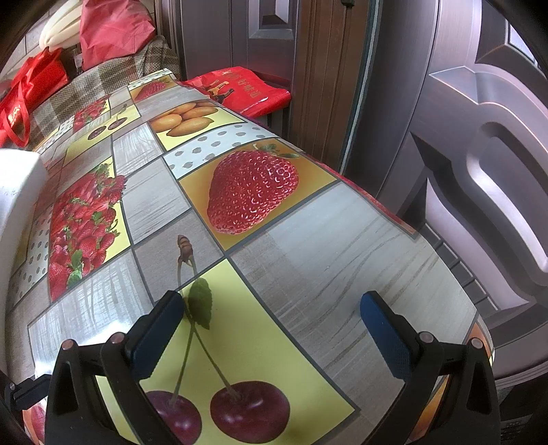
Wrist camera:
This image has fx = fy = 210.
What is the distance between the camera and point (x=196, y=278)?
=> approx. 11.6 cm
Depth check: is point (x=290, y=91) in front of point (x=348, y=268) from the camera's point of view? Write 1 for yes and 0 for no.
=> 0
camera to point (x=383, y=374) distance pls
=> approx. 8.3 cm
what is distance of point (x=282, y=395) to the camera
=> approx. 8.2 cm
